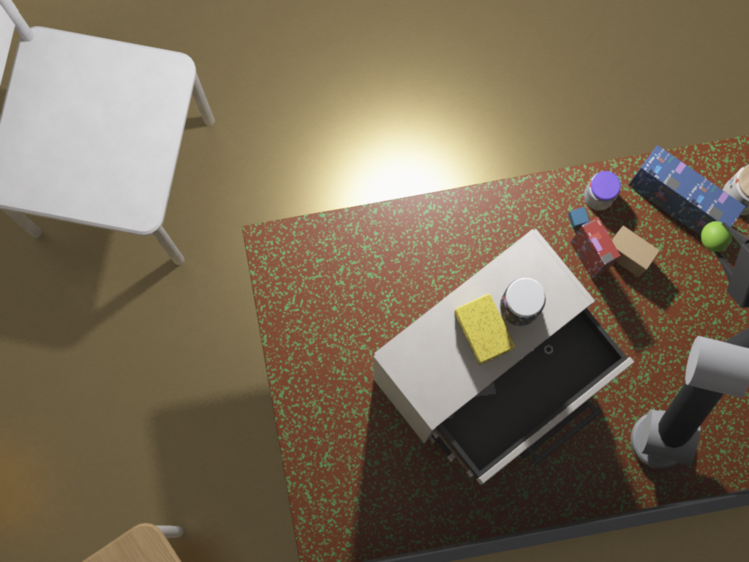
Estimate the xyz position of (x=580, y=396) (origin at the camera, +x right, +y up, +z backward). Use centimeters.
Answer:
(37.8, -21.3, -265.4)

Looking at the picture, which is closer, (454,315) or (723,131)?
(454,315)

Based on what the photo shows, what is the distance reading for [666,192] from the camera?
9.870ft

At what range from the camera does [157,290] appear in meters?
3.737

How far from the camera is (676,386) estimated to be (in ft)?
10.036

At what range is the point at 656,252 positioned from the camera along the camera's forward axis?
3011 millimetres

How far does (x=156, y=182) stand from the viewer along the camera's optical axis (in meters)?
3.313

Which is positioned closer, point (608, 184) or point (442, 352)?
point (442, 352)

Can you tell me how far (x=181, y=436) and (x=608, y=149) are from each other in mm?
1339

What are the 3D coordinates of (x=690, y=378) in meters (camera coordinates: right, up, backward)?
(0.568, -0.176, -2.600)

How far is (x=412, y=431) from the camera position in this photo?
9.983ft

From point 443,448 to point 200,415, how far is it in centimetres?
98.3

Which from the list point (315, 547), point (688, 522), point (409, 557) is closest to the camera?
point (409, 557)

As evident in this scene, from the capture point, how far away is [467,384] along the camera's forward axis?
2.641m

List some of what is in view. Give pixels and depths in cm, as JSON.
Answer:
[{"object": "box", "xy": [633, 252], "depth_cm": 301.1}]

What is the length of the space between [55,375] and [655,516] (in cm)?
172.5

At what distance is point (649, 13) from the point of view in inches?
152.12

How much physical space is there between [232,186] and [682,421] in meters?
1.486
